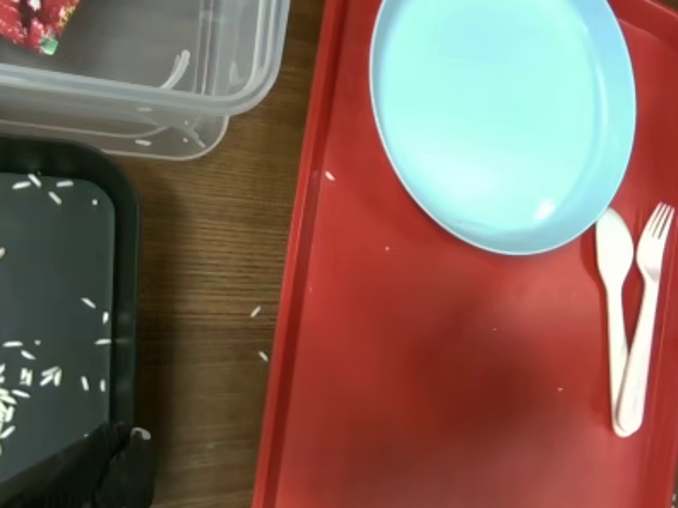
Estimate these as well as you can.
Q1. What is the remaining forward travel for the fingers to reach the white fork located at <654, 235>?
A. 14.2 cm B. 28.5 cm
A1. B

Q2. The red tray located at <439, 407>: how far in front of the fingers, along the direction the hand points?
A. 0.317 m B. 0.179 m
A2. B

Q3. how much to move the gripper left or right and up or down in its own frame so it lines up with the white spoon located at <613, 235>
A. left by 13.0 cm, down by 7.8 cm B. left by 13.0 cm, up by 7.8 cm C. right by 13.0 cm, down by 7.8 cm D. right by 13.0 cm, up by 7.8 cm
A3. C

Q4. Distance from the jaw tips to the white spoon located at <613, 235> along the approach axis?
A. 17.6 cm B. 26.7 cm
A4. B

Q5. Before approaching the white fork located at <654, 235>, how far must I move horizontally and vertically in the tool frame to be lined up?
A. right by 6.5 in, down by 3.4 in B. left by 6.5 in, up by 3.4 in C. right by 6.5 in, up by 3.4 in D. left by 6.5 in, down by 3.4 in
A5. A

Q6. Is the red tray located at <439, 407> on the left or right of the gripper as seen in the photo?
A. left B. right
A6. B

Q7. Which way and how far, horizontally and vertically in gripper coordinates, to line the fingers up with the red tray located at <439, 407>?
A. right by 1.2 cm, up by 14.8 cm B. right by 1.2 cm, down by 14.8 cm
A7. B

